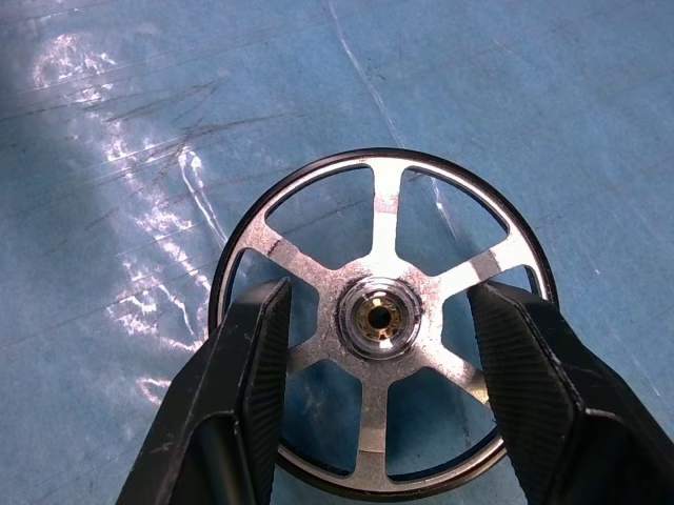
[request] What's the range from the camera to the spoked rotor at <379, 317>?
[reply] 9.4 cm, roughly.
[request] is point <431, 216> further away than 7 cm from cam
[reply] yep
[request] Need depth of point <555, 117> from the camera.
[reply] Looks like 17.0 cm.
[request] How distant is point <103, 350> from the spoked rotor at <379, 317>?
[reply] Estimated: 7.6 cm.
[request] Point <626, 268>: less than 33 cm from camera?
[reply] yep
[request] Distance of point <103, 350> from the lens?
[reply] Approximately 11.2 cm.
